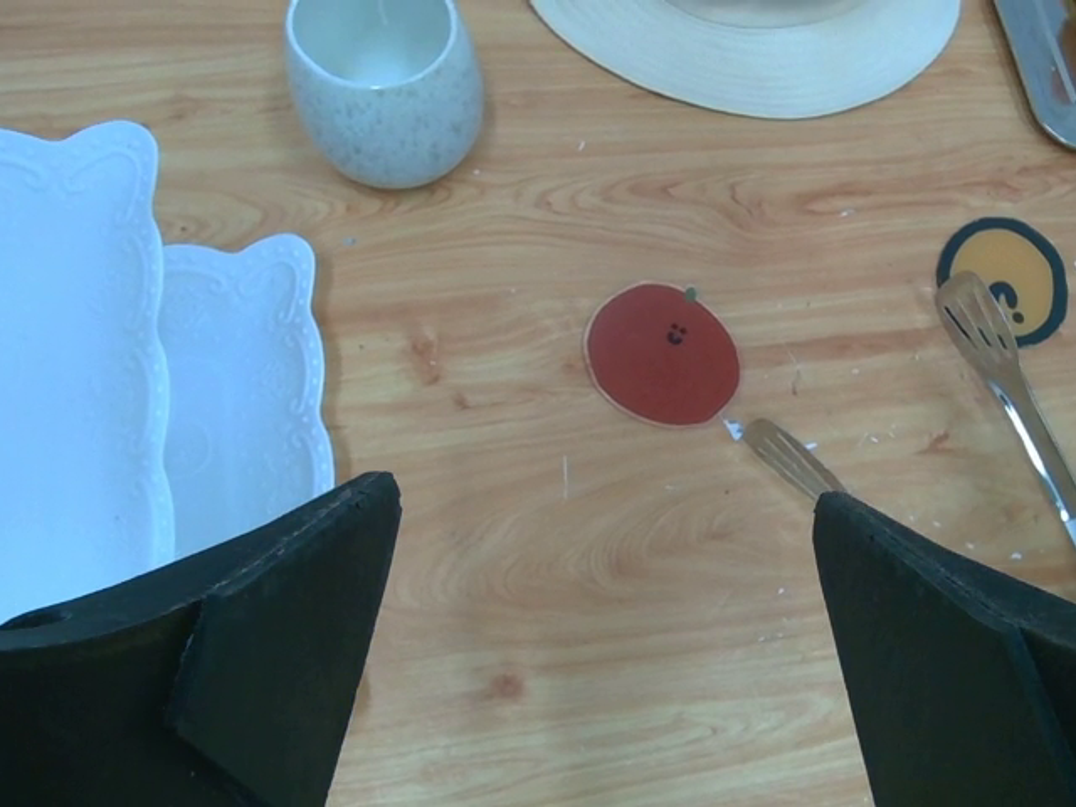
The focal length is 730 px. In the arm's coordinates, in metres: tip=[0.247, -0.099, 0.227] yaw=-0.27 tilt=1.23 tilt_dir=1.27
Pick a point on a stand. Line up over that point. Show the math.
Stand: pixel (17, 337)
Going straight down, the gripper lands at: (557, 602)
Error right in the picture ≈ -0.247 m
Error up in the picture ≈ 0.100 m
Picture right, in the arm's axes = (cos(yaw), sin(yaw)) = (cos(-0.27), sin(-0.27)) = (0.964, -0.267)
Picture up, in the arm's axes = (-sin(yaw), cos(yaw)) = (0.267, 0.964)
Move = error right · picture right + error up · picture up = -0.247 · (0.964, -0.267) + 0.100 · (0.267, 0.964) = (-0.211, 0.162) m
Goal = tip + move = (0.247, -0.099) + (-0.211, 0.162) = (0.036, 0.063) m
Distance to move = √((-0.211)² + 0.162²) = 0.266 m
Lined up before the move (within 0.02 m)? 0.266 ≥ 0.02, so no
